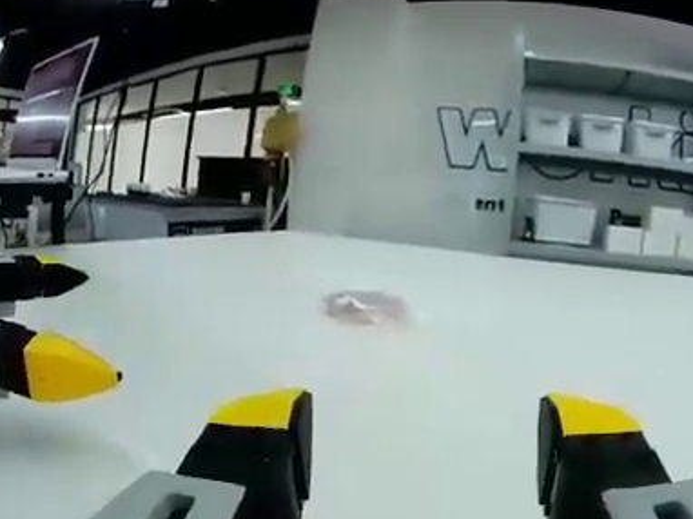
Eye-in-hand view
**The point at (430, 222) is how far from the camera?**
9.7 feet

**Please determine whether the point at (211, 233) is closer to the camera than the point at (378, 164). Write 1 for yes and 0 for no.**
1

**Of the point at (621, 89) and the point at (501, 46), which sits deeper in the scene?**
the point at (501, 46)

**Determine whether the point at (187, 166) or the point at (488, 224) is closer to the camera.**
the point at (488, 224)

**Quick check: how far is the point at (501, 46) from the point at (211, 233)?**
8.8 feet

**The point at (430, 222) and the point at (488, 224): distance?**
1.5 feet

